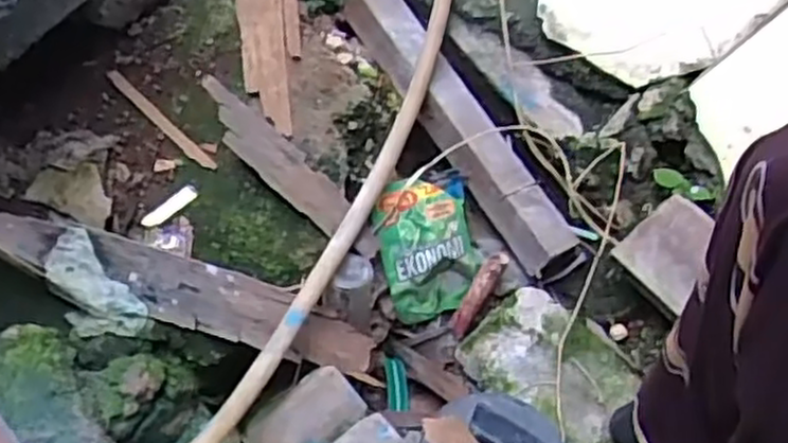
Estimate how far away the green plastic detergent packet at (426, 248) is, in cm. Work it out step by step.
Endpoints: (399, 180), (433, 319)
Physical span ≈ 14.7 cm
Span in pixels = √((433 − 399)² + (319 − 180)²) = 143 px
Focal length ≈ 790 px
Distance = focal length × physical span ÷ span in pixels = 790 × 14.7 ÷ 143 = 81.2 cm
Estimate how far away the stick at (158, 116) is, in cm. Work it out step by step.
Endpoints: (106, 72), (212, 169)
Physical span ≈ 14.2 cm
Span in pixels = √((212 − 106)² + (169 − 72)²) = 144 px
Distance = focal length × physical span ÷ span in pixels = 790 × 14.2 ÷ 144 = 77.9 cm
